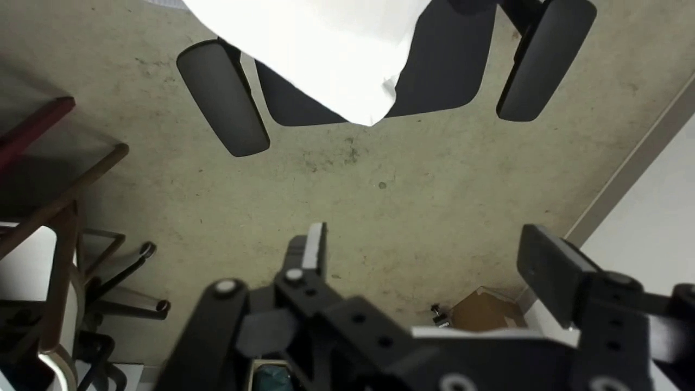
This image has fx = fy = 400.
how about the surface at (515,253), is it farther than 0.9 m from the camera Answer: Yes
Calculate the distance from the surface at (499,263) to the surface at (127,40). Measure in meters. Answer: 2.03 m
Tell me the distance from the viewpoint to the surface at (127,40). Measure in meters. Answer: 1.29 m
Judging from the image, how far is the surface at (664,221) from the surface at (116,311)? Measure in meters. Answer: 2.46 m
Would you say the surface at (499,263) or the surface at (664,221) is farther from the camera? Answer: The surface at (499,263)
